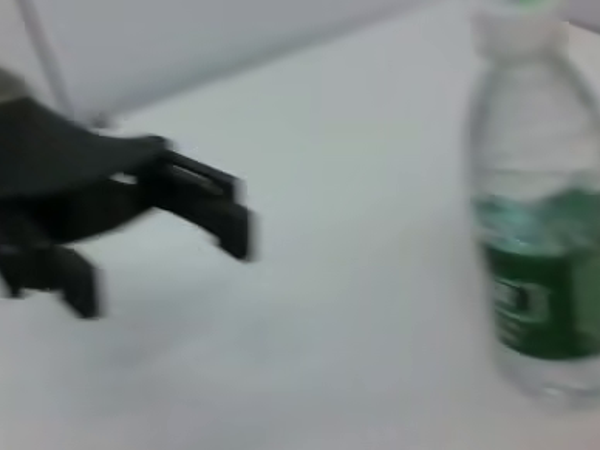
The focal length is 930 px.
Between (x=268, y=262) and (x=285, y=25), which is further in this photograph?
(x=285, y=25)

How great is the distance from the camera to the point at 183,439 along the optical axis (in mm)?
454

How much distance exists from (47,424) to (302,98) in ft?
1.284

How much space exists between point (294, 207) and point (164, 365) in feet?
0.538

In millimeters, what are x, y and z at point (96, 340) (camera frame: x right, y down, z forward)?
(-119, 68, 543)

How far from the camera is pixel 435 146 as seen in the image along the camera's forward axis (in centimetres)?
66.0

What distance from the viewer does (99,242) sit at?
25.37 inches

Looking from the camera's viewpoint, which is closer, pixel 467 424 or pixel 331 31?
pixel 467 424

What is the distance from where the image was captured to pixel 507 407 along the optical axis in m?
0.429

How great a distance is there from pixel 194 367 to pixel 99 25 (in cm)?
43.0

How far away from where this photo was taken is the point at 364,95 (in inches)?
30.12

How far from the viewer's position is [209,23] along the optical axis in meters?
0.858

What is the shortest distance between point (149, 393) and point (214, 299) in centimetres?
8.3

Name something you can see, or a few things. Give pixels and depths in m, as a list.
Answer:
- bottle (538, 228): 0.383 m
- table (314, 441): 0.435 m

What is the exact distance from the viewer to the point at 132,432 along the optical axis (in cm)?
46.7

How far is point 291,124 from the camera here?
0.746 meters

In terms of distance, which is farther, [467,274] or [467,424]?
[467,274]

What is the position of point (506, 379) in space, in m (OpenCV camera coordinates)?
(0.095, 0.071, 0.445)
